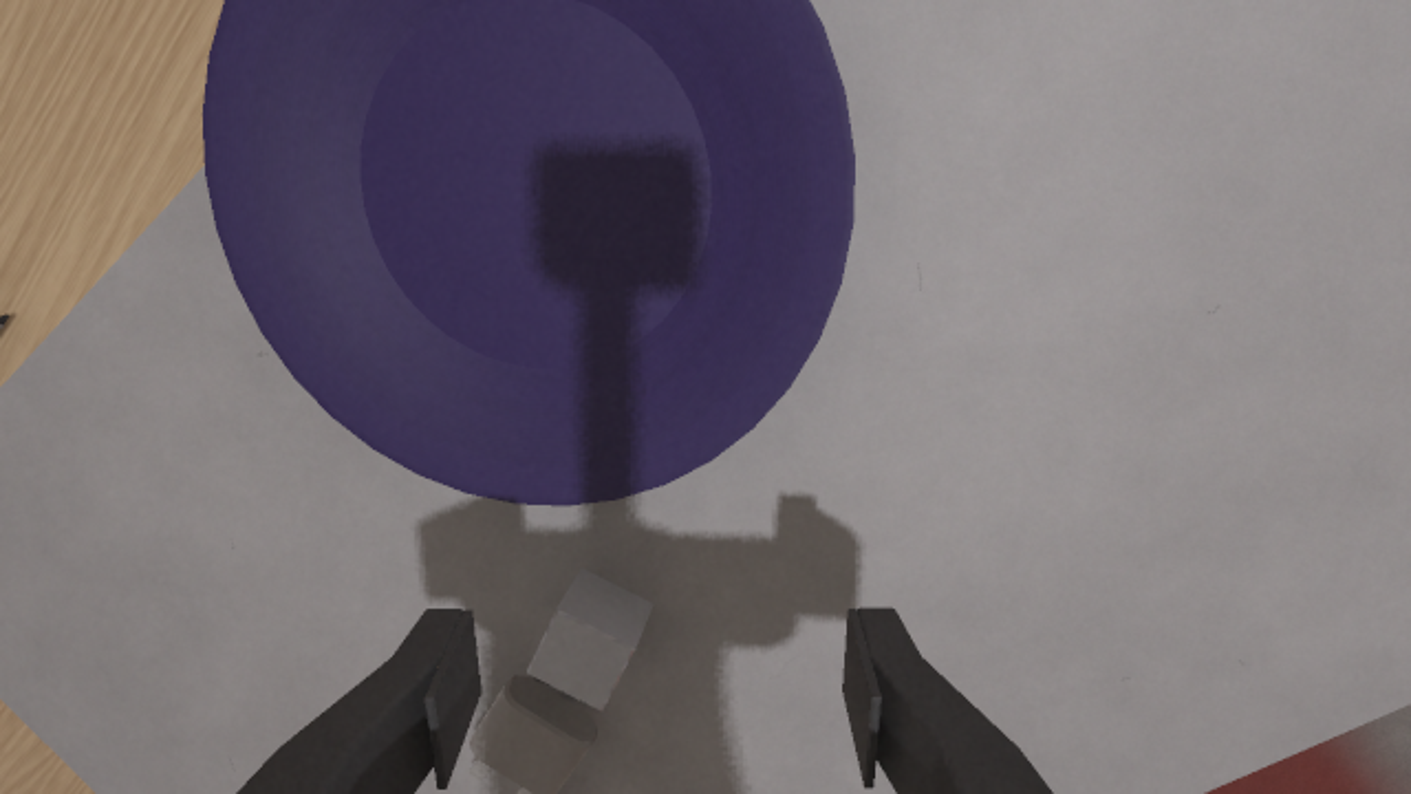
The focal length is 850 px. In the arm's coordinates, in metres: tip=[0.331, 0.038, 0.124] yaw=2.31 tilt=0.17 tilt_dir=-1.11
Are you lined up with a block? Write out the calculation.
Block: at (589, 638)
Where the gripper would land: (732, 451)
Offset right in the image ~ -0.047 m
Offset up in the image ~ -0.062 m
Image right, in the arm's axes = (cos(yaw), sin(yaw)) = (cos(2.31), sin(2.31)) = (-0.674, 0.739)
Image up, in the arm's axes = (-sin(yaw), cos(yaw)) = (-0.739, -0.674)
Move = offset right * image right + offset up * image up = -0.047 * (-0.674, 0.739) + (-0.062) * (-0.739, -0.674) = (0.077, 0.007) m
Goal = tip + move = (0.331, 0.038) + (0.077, 0.007) = (0.408, 0.045) m
Distance to move = sqrt(0.077**2 + 0.007**2) = 0.077 m
Lined up (within 0.02 m)? 0.077 >= 0.02, so no
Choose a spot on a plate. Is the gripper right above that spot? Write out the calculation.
Plate: at (534, 223)
Where the gripper would land: (732, 451)
Offset right in the image ~ -0.068 m
Offset up in the image ~ 0.081 m
Image right, in the arm's axes = (cos(yaw), sin(yaw)) = (cos(2.31), sin(2.31)) = (-0.674, 0.739)
Image up, in the arm's axes = (-sin(yaw), cos(yaw)) = (-0.739, -0.674)
Move = offset right * image right + offset up * image up = -0.068 * (-0.674, 0.739) + 0.081 * (-0.739, -0.674) = (-0.014, -0.105) m
Goal = tip + move = (0.331, 0.038) + (-0.014, -0.105) = (0.317, -0.067) m
Distance to move = sqrt((-0.014)**2 + (-0.105)**2) = 0.106 m
Lined up (within 0.02 m)? 0.106 >= 0.02, so no
